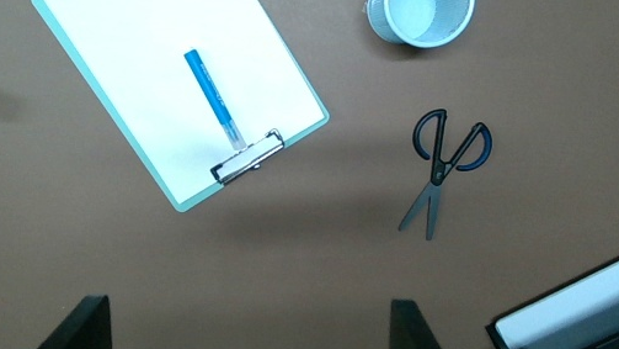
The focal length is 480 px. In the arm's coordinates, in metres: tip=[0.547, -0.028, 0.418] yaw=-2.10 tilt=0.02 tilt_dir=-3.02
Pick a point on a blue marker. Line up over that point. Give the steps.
Blue marker: at (193, 61)
Going straight down, the gripper lands at: (270, 143)
Offset right in the picture ≈ -0.085 m
Offset up in the picture ≈ 0.098 m
Picture right, in the arm's axes = (cos(yaw), sin(yaw)) = (cos(-2.10), sin(-2.10)) = (-0.505, -0.863)
Picture up, in the arm's axes = (-sin(yaw), cos(yaw)) = (0.863, -0.505)
Move = offset right * picture right + offset up * picture up = -0.085 * (-0.505, -0.863) + 0.098 * (0.863, -0.505) = (0.127, 0.024) m
Target = tip + move = (0.547, -0.028) + (0.127, 0.024) = (0.674, -0.004) m
Length of the move = sqrt(0.127^2 + 0.024^2) = 0.129 m
Lined up to begin with (within 0.02 m)? 0.129 >= 0.02, so no
